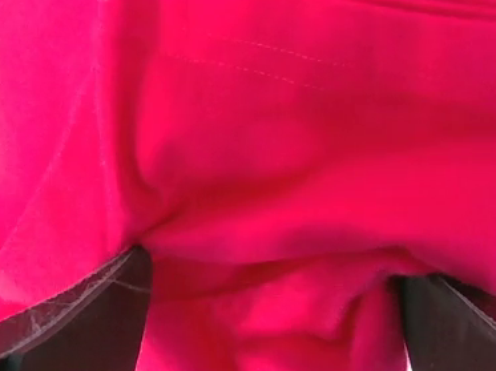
pointing line of jaws within 30 millimetres of the crimson cloth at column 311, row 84
Return a boolean.

False

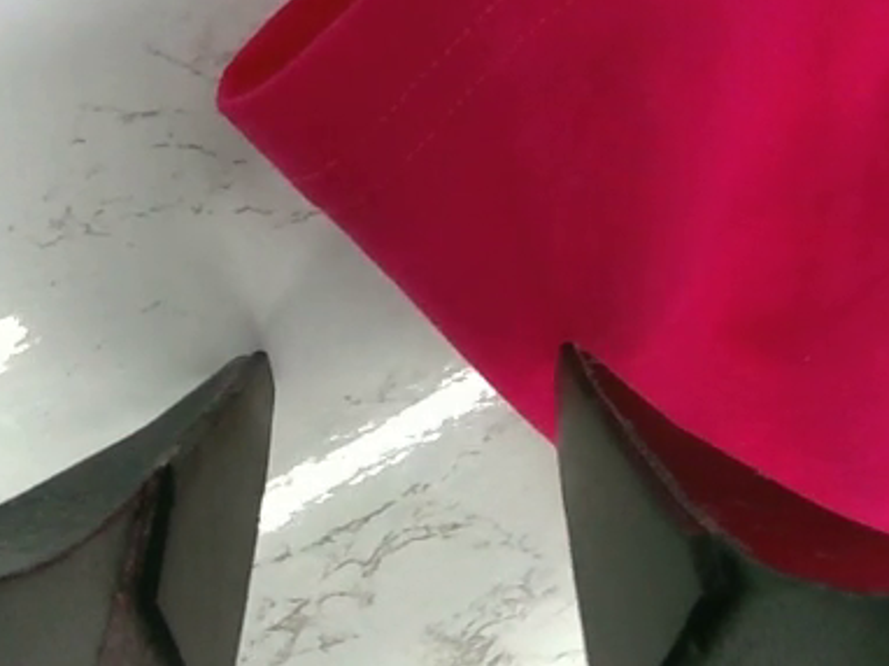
pointing line of jaws within 30 millimetres of the crimson cloth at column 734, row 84
Return a boolean.

False

